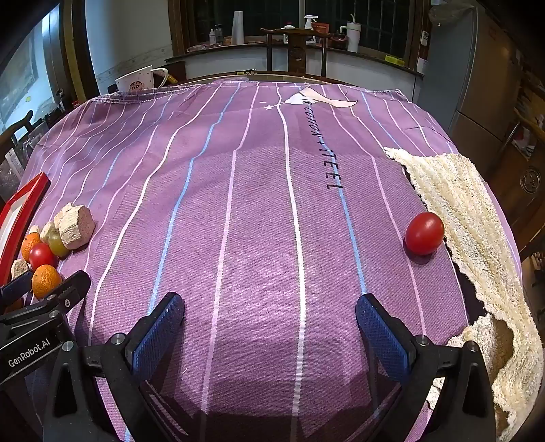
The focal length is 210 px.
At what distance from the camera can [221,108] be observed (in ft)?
0.96

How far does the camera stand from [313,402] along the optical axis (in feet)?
0.25

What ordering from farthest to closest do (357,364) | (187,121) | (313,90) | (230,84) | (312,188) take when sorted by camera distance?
1. (230,84)
2. (313,90)
3. (187,121)
4. (312,188)
5. (357,364)

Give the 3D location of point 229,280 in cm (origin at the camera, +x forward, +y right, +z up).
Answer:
(12.0, -2.3, -2.7)

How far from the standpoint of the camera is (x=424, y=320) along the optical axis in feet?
0.33

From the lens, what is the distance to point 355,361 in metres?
0.09

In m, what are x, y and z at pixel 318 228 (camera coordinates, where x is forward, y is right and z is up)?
(0.141, 0.033, 0.004)

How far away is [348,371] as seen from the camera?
86 mm

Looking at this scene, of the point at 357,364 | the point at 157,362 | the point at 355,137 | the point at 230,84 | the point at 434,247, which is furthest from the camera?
the point at 230,84

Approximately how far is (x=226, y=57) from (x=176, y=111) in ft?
4.31

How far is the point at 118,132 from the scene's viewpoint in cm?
27.5

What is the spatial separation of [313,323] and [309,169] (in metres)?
0.12

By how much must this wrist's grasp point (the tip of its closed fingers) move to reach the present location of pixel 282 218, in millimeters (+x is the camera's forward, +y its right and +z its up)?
(16, 8, 48)

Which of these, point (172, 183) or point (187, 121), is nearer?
point (172, 183)

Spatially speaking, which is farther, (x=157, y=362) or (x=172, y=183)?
(x=172, y=183)

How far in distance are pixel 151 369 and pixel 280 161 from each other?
0.560 ft

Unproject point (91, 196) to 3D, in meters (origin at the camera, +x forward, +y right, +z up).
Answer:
(0.171, -0.204, 0.044)

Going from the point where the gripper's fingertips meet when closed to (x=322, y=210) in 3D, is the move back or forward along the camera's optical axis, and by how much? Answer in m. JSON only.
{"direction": "forward", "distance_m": 0.022}

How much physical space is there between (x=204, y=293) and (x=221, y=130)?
0.654ft

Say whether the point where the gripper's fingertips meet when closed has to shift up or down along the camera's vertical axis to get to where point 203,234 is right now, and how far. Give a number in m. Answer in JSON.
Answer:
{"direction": "up", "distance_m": 0.037}

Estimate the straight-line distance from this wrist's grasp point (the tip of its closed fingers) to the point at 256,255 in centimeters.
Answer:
2.5

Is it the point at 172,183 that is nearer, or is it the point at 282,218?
the point at 282,218

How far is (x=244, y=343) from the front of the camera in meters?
0.10

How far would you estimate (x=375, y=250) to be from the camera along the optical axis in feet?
0.43

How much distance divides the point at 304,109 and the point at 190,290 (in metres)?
0.27

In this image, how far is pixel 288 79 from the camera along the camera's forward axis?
1.603 ft

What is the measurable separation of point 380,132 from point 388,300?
256 mm
